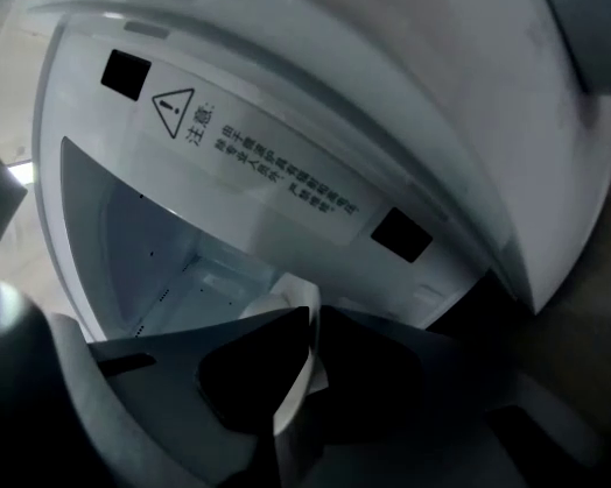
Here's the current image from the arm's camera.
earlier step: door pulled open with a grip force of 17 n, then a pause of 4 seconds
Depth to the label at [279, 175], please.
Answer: Somewhere near 4.1 centimetres.
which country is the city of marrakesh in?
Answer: marrakesh is in morocco.
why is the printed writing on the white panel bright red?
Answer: it isn't red, the writing is dark grey or black.
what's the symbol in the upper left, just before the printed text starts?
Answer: a triangle with an exclamation mark
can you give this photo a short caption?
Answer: gripper at an open white appliance
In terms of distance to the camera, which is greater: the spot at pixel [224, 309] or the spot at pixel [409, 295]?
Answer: Looks like the spot at pixel [224, 309].
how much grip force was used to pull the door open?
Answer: 17 n
